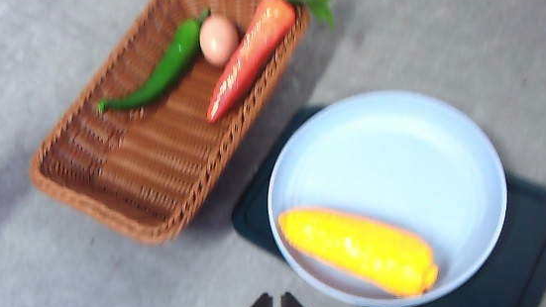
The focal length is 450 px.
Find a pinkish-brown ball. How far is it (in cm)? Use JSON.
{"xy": [217, 40], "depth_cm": 49.7}
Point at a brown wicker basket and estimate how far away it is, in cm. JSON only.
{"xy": [138, 175], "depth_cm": 48.2}
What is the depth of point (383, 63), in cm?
48.8
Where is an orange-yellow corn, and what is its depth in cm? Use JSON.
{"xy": [359, 249], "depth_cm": 35.3}
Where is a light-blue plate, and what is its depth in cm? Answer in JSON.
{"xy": [415, 151], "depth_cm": 42.2}
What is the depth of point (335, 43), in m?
0.517
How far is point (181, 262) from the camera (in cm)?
43.7
